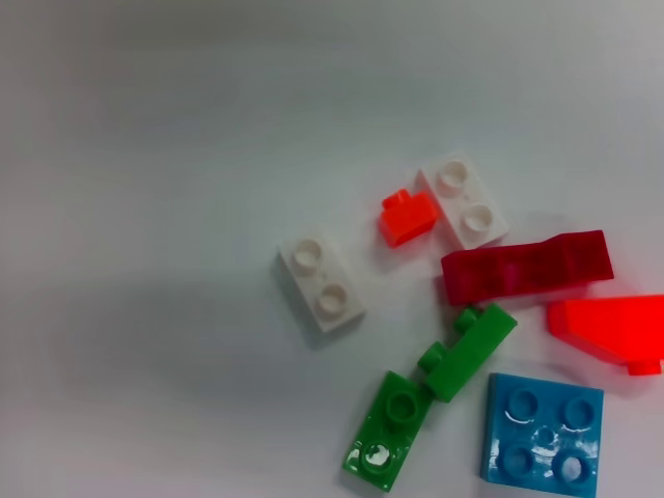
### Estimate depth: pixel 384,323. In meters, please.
Around 0.198m

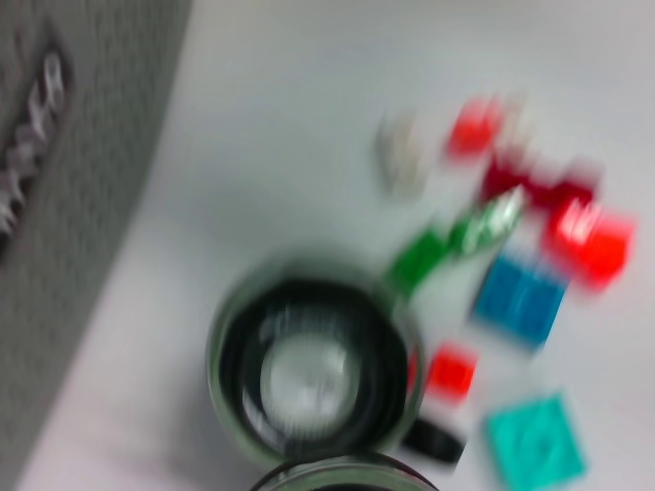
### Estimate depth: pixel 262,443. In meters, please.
Around 0.238m

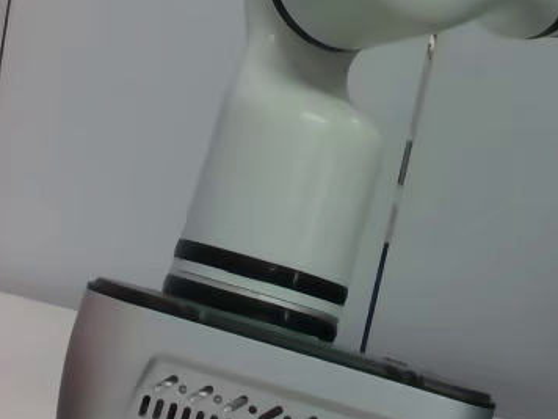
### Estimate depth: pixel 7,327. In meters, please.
Around 0.822m

